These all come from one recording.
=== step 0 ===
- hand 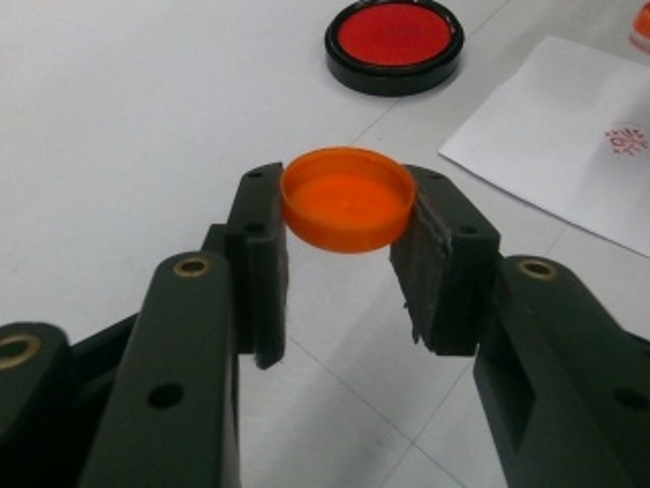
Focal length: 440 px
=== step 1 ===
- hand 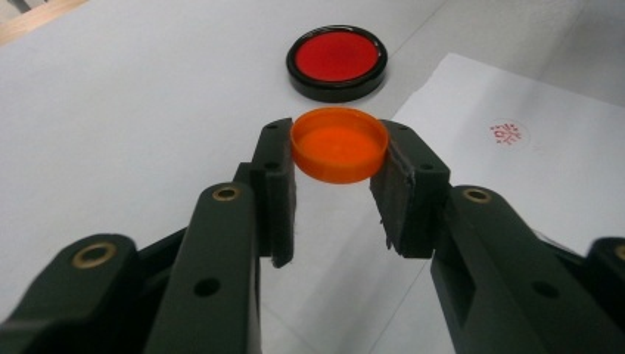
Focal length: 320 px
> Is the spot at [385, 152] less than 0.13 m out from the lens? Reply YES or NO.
YES
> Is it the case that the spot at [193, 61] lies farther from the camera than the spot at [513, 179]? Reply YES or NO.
YES
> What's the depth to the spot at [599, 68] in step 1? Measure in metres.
0.206 m
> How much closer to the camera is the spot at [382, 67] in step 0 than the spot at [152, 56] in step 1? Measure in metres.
0.049 m
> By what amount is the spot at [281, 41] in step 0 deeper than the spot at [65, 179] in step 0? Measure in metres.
0.049 m
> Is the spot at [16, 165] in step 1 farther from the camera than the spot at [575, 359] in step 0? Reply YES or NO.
YES
